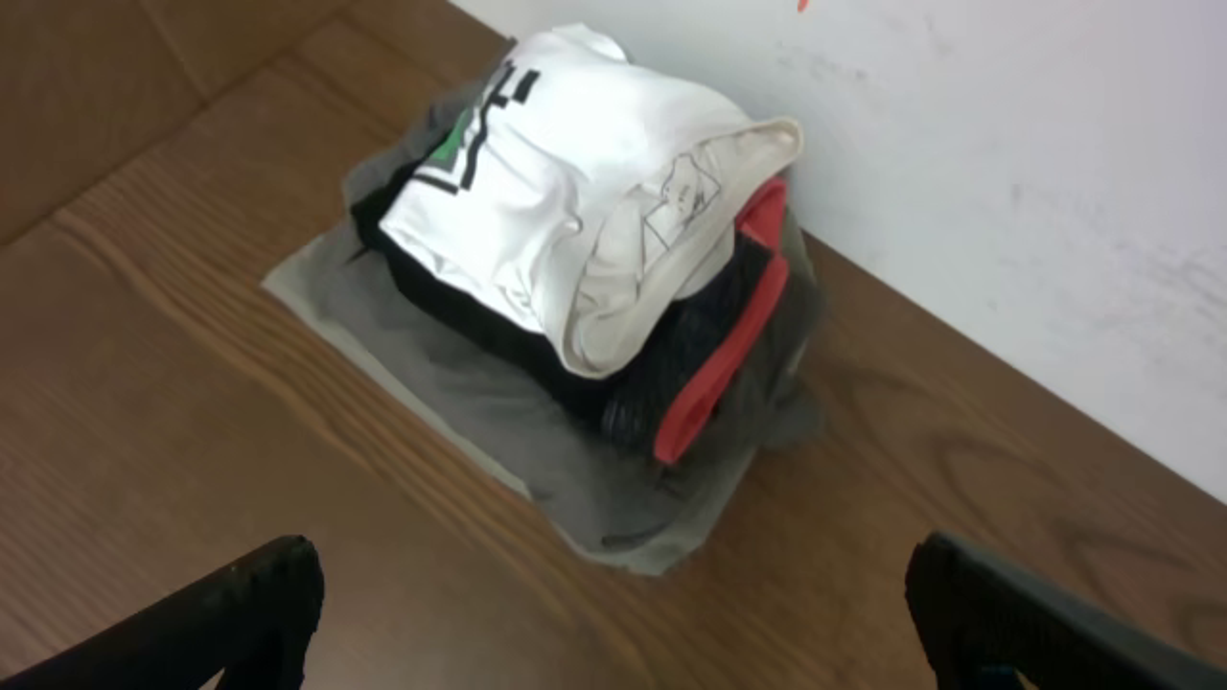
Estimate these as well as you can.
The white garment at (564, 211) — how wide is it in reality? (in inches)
7.0 inches
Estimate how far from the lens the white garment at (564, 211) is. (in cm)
35.8 centimetres
